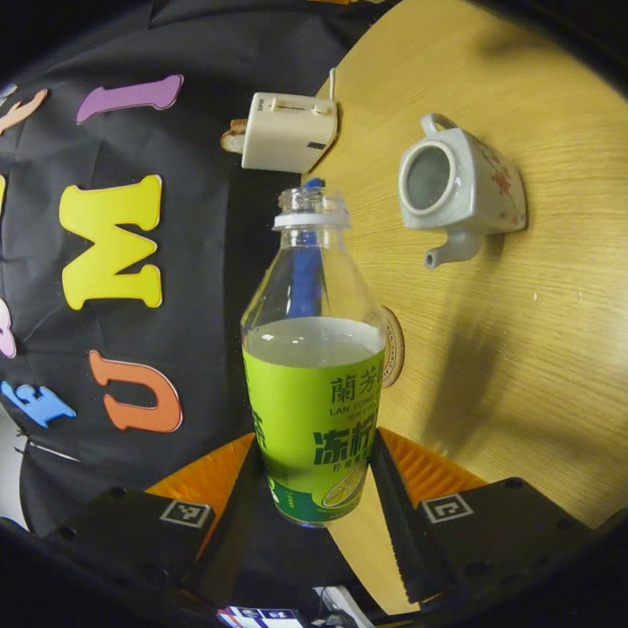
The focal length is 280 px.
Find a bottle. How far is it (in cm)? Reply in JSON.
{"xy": [314, 341], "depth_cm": 9.2}
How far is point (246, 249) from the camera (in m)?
0.559
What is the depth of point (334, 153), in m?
0.426
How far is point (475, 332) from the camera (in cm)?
18.0
